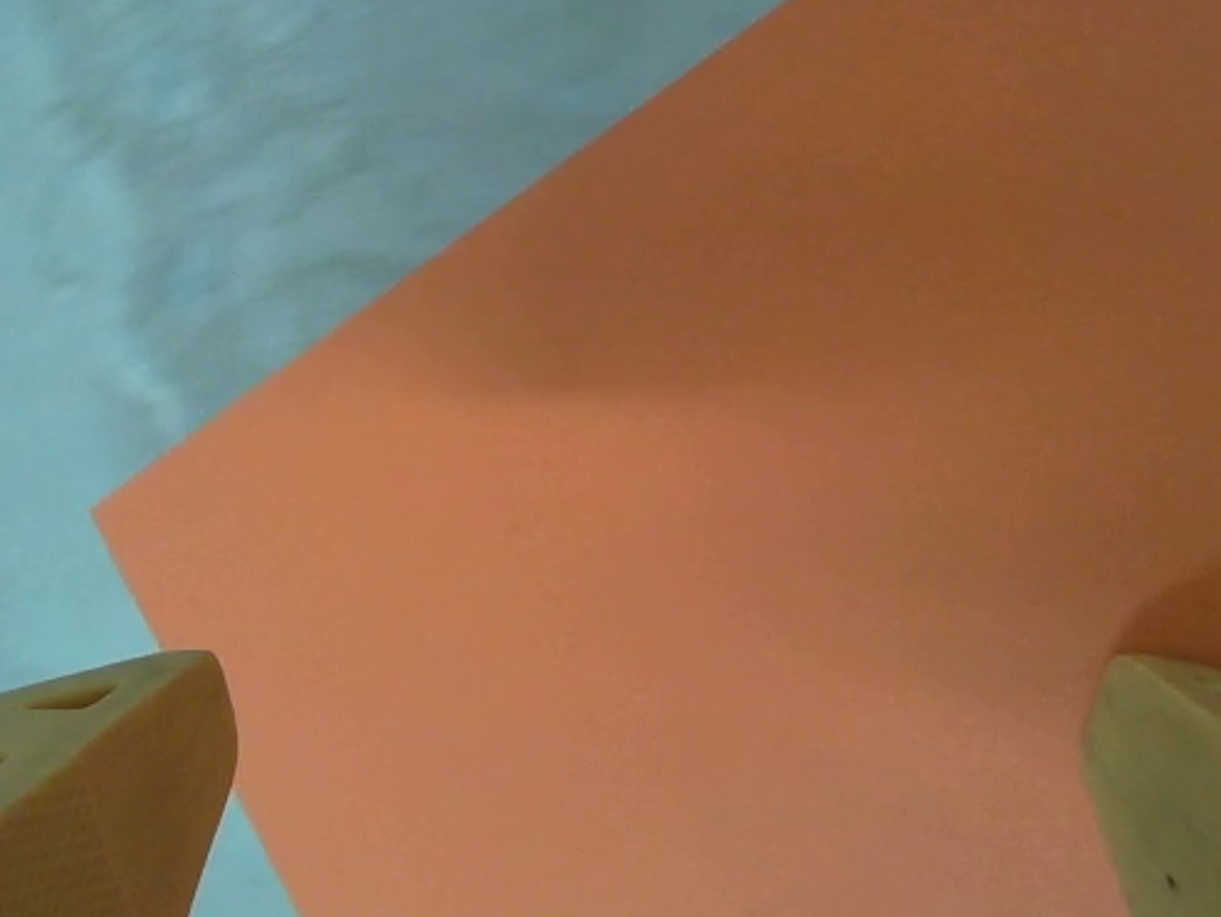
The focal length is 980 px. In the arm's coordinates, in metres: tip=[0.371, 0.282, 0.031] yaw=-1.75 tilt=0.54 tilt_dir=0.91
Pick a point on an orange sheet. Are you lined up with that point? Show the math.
Orange sheet: pixel (671, 582)
Going straight down, the gripper lands at: (744, 614)
Gap right in the image ≈ -0.009 m
Gap up in the image ≈ 0.003 m
Image right, in the arm's axes = (cos(yaw), sin(yaw)) = (cos(-1.75), sin(-1.75)) = (-0.178, -0.984)
Image up, in the arm's axes = (-sin(yaw), cos(yaw)) = (0.984, -0.178)
Move = gap right * image right + gap up * image up = -0.009 * (-0.178, -0.984) + 0.003 * (0.984, -0.178) = (0.005, 0.008) m
Target = tip + move = (0.371, 0.282) + (0.005, 0.008) = (0.376, 0.290) m
Distance to move = sqrt(0.005^2 + 0.008^2) = 0.009 m
Lined up (within 0.02 m)? 0.009 < 0.02, so yes
